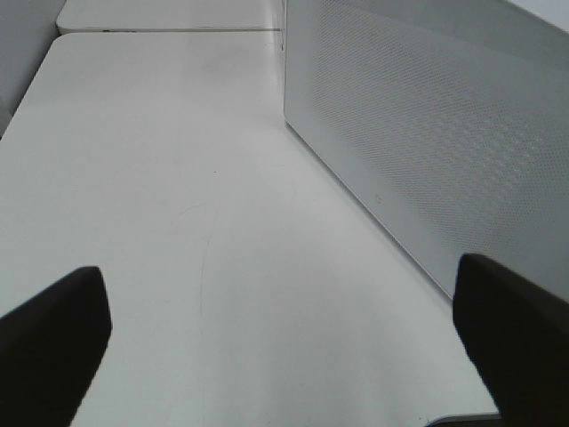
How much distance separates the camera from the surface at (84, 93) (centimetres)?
around 55.8 cm

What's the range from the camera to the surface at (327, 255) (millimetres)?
around 398 mm

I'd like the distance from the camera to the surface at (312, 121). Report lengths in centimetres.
around 46.3 cm

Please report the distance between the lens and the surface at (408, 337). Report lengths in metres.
around 0.348 m

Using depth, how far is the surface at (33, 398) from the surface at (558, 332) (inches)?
around 4.0 in

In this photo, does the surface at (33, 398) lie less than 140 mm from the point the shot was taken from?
yep

